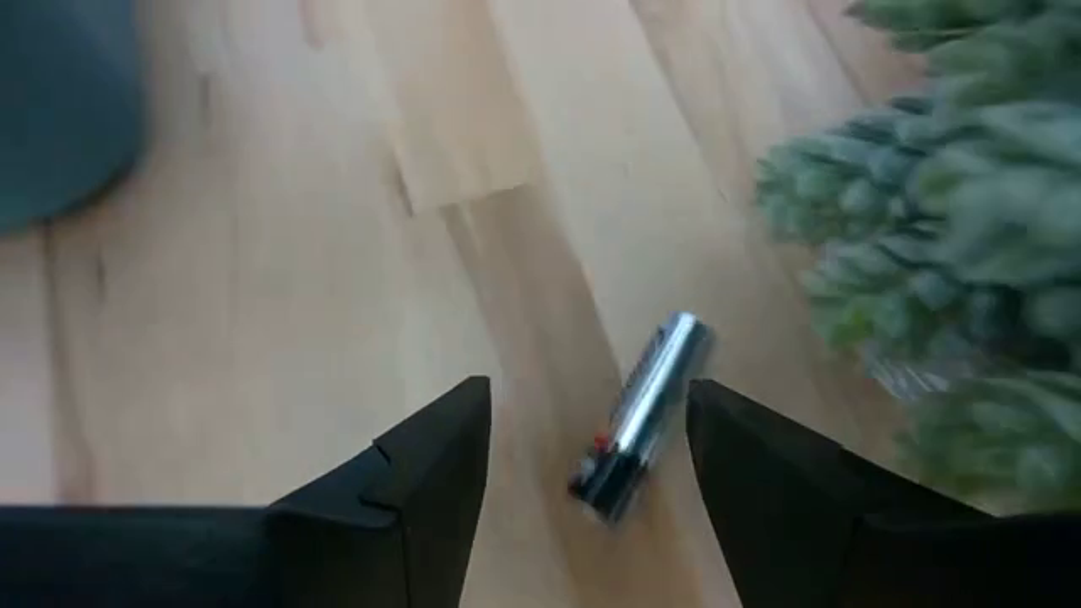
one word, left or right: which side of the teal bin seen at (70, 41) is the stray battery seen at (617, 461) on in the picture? Right
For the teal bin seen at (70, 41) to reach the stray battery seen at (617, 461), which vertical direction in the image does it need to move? Down
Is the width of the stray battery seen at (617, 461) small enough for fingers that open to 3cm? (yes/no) Yes
